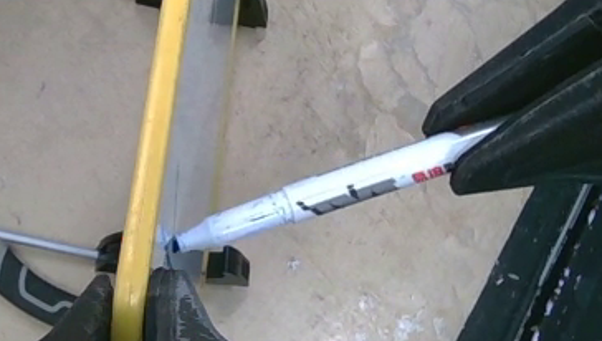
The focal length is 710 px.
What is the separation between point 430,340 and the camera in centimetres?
39.4

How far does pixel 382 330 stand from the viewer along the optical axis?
38.5cm

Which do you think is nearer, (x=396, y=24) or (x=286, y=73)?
(x=286, y=73)

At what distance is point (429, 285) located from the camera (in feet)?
1.326

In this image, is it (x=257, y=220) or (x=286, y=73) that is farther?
(x=286, y=73)

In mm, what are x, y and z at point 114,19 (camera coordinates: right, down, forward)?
(-102, -83, 377)

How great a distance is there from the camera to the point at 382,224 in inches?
15.92

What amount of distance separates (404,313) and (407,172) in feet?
0.738

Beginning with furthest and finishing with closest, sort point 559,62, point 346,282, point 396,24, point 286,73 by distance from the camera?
point 396,24
point 286,73
point 346,282
point 559,62

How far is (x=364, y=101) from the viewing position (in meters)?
0.425

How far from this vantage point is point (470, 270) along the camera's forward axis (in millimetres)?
418

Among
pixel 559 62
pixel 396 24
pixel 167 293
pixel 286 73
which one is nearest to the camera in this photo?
pixel 167 293

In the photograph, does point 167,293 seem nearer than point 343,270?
Yes

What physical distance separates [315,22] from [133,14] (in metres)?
0.110

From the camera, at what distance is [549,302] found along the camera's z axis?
0.430 meters

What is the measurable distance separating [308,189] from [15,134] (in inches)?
8.40

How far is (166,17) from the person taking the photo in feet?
0.467

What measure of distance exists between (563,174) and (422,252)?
0.222 metres

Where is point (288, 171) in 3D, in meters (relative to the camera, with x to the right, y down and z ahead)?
(-0.008, 0.000, 0.391)

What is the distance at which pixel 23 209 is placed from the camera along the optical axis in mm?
327

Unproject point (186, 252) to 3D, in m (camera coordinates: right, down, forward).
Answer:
(-0.029, 0.021, 0.177)

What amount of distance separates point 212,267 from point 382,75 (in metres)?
0.165

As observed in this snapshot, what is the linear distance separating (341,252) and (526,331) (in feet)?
0.379
